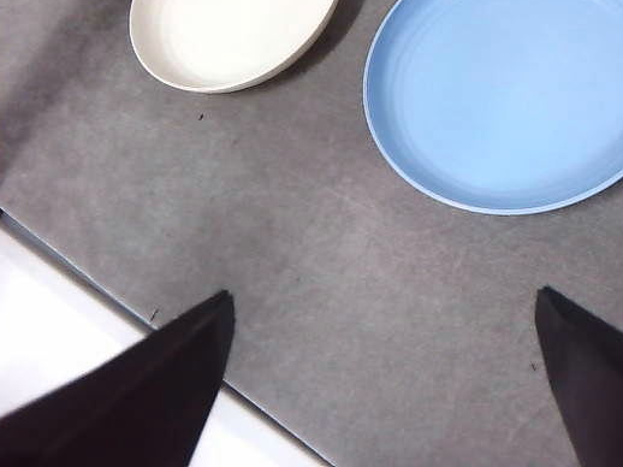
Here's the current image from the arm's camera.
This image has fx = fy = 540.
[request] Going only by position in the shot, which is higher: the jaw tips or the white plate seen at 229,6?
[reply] the white plate seen at 229,6
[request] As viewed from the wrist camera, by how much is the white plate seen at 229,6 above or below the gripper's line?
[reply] 39 millimeters up
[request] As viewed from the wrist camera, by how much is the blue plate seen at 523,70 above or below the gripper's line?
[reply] 6 millimeters up
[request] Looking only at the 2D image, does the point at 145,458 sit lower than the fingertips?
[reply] yes
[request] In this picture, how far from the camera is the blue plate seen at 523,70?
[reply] 369 millimeters
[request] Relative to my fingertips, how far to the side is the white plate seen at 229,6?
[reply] 135 millimeters to the left
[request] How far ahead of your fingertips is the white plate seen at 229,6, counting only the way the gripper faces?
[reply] 389 millimeters
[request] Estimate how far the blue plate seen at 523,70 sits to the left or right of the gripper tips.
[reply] 94 millimeters to the right
